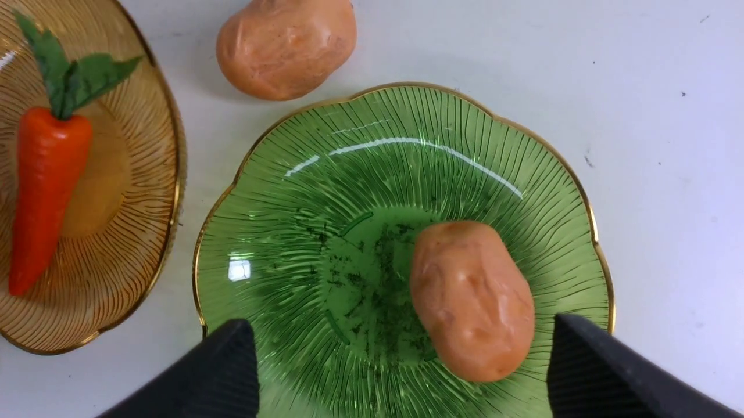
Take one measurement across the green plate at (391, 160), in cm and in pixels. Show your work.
Actual size ~ 24.4 cm
Edges: (195, 250), (600, 250)
Size in pixels = 600 - 195 = 405 px
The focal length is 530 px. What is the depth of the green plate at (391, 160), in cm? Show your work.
Distance from the camera = focal length * actual size / size in pixels = 530 * 24.4 / 405 = 31.9 cm
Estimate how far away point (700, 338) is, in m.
0.330
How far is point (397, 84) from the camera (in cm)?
32.4
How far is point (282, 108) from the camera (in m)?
0.367
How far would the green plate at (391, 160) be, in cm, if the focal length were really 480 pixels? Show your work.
Distance from the camera = focal length * actual size / size in pixels = 480 * 24.4 / 405 = 28.9 cm
